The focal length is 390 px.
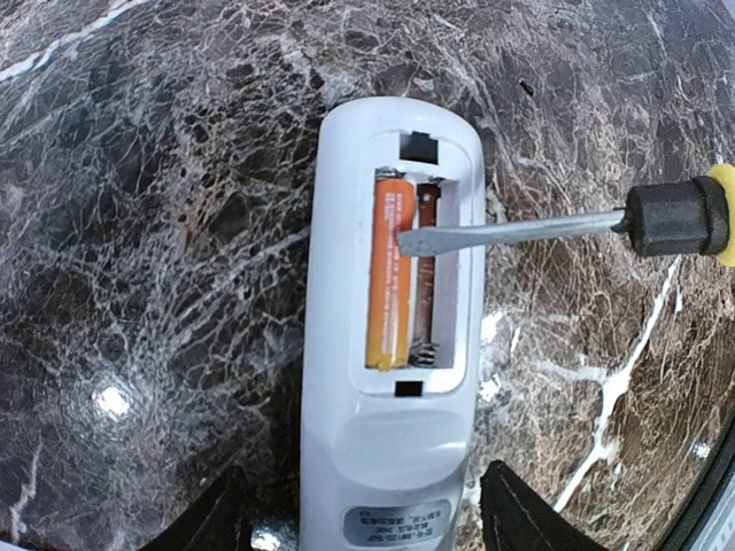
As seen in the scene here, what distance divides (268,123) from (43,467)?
123mm

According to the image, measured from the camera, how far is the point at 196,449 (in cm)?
9.4

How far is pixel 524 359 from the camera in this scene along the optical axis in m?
0.12

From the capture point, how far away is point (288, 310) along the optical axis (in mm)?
101

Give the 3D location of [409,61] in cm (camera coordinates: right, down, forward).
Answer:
(1.7, -6.9, 11.3)

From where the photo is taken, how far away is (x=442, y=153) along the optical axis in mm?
92

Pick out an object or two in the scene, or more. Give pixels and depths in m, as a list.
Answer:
- remote [385,482]: 0.083 m
- battery [389,270]: 0.087 m

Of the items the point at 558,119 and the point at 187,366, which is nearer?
the point at 187,366

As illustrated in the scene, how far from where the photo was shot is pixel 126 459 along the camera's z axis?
8.9cm

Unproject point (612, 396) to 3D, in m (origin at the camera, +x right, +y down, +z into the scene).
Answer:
(0.098, 0.046, 0.125)

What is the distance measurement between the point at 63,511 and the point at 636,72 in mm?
290

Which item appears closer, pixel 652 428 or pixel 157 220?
pixel 157 220

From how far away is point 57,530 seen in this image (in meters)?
0.08

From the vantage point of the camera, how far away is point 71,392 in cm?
8.6

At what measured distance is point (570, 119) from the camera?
4.99 inches

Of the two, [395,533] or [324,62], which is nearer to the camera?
[395,533]

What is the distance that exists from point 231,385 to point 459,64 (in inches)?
4.81

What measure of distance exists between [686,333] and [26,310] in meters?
0.25
